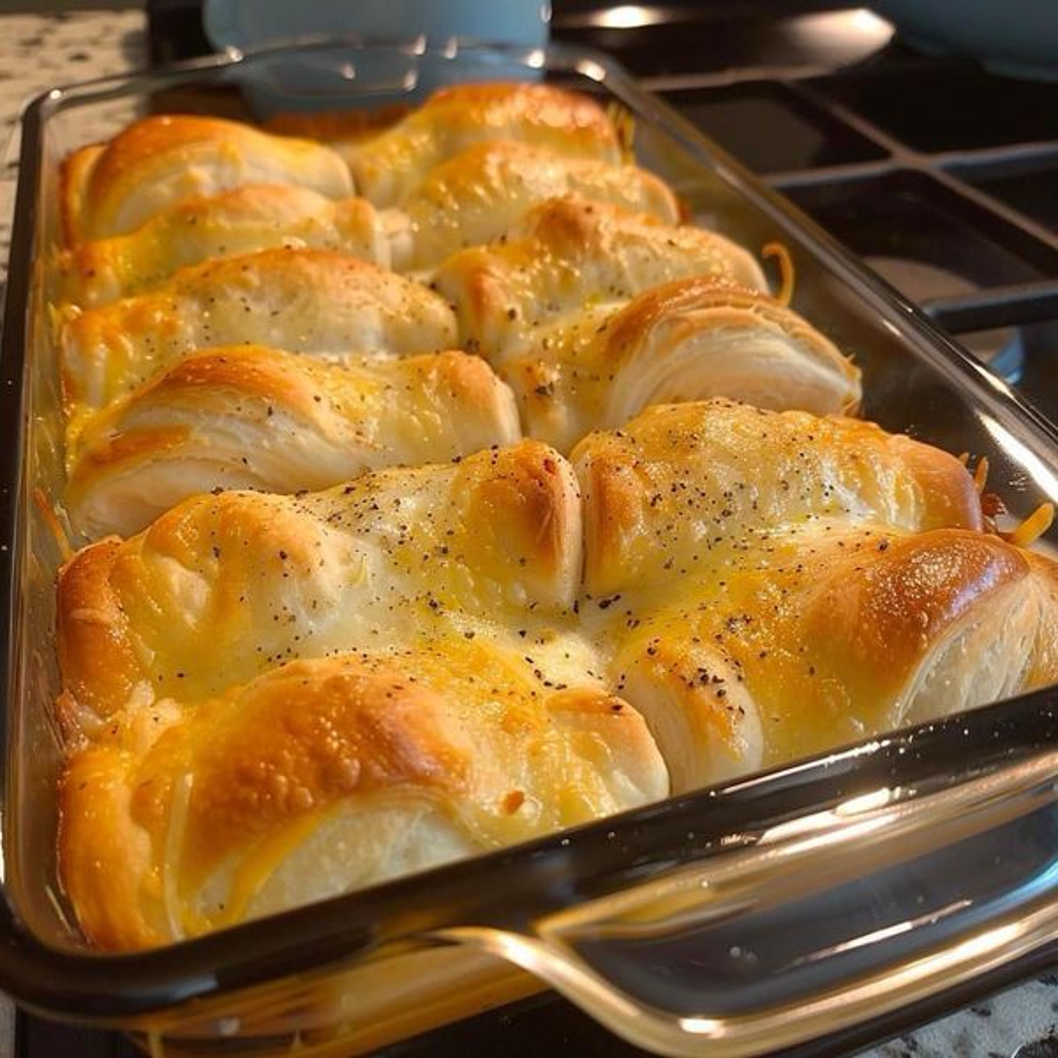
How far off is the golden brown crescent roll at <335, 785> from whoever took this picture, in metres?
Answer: I'd say 0.343 metres.
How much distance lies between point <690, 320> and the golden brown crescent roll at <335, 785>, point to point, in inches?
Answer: 6.5 inches or so.
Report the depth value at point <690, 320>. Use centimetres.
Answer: Roughly 46.1 centimetres.
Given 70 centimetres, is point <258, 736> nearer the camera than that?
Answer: Yes.
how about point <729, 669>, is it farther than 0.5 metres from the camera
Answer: No.
